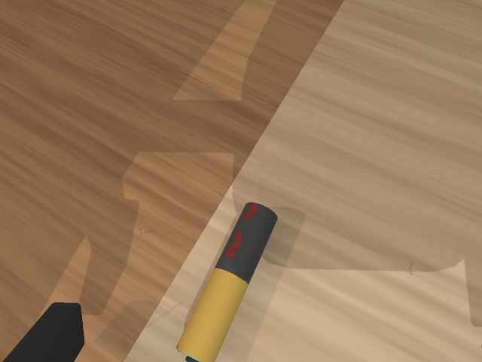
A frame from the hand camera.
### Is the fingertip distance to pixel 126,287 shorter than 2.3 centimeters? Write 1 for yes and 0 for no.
0

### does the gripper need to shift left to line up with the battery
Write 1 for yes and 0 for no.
1

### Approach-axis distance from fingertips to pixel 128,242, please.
Approx. 2 centimeters.

